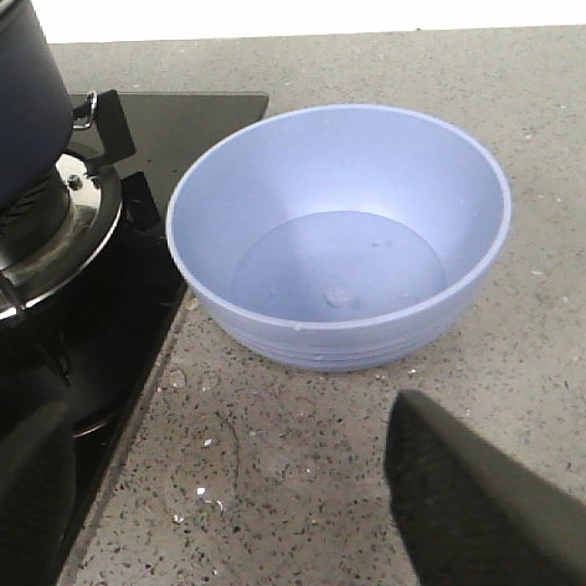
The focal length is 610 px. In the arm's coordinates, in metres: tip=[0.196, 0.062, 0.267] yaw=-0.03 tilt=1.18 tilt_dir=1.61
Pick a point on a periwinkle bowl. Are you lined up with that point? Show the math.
Periwinkle bowl: pixel (340, 227)
Spot straight below the gripper: below the picture
Offset right in the picture ≈ 0.042 m
Offset up in the picture ≈ 0.196 m
Picture right, in the arm's axes = (cos(yaw), sin(yaw)) = (cos(-0.03), sin(-0.03)) = (1.000, -0.030)
Picture up, in the arm's axes = (-sin(yaw), cos(yaw)) = (0.030, 1.000)
Move = offset right × picture right + offset up × picture up = 0.042 × (1.000, -0.030) + 0.196 × (0.030, 1.000) = (0.048, 0.195) m
New position = tip + move = (0.196, 0.062) + (0.048, 0.195) = (0.244, 0.257) m
Distance to move = √(0.048² + 0.195²) = 0.201 m
Lined up (within 0.02 m)? 0.201 ≥ 0.02, so no
